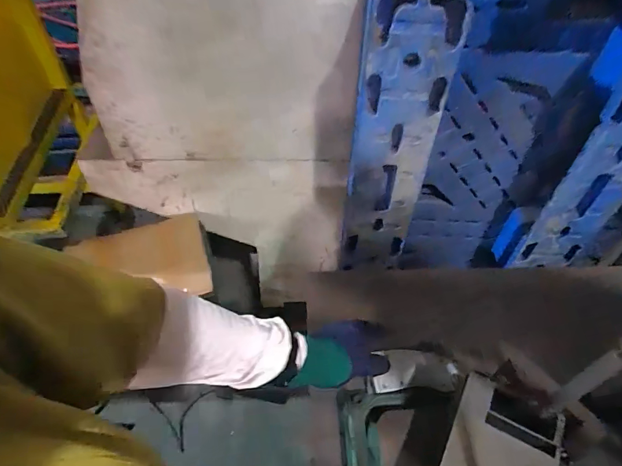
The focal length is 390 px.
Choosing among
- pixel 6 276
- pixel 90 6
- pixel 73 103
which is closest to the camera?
pixel 6 276

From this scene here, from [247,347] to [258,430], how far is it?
957 mm

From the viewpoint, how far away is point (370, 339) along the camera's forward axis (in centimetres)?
57.5

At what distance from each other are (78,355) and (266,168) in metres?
0.766

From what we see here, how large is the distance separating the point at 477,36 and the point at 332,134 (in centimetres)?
34.2

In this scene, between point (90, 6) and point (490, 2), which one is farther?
point (90, 6)

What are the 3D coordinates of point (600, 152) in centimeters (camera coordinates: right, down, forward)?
(55.4, -15.2, 74.8)

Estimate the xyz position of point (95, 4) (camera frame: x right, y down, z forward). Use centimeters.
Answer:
(-37.1, -39.1, 71.2)

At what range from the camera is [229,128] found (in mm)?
916

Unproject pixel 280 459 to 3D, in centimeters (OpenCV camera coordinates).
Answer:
(-9.5, 70.1, 117.7)

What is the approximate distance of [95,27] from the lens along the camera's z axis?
0.738m

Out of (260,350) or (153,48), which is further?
(153,48)

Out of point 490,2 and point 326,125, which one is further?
point 326,125

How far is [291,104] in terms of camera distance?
85.7cm

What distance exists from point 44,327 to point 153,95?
71.7 cm

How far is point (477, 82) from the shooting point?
2.460ft

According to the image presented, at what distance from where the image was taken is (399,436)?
50.1 cm

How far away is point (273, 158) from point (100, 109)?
38.8cm

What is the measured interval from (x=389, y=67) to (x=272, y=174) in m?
0.447

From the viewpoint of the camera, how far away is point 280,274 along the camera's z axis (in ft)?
4.459

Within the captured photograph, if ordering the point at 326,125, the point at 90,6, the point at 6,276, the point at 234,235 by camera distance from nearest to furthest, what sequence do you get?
the point at 6,276 → the point at 90,6 → the point at 326,125 → the point at 234,235

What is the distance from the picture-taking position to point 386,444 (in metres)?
0.499

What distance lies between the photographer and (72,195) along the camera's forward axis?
1.634 meters
